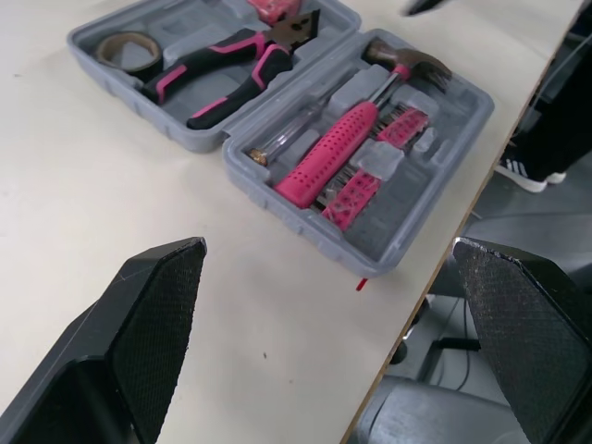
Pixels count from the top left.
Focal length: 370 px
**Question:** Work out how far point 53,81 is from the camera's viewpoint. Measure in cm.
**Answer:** 22.4 cm.

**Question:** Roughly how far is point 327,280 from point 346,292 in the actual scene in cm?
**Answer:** 1.2 cm.

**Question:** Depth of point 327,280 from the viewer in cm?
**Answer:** 20.1 cm.

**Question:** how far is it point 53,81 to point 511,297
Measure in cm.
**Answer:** 27.1 cm.

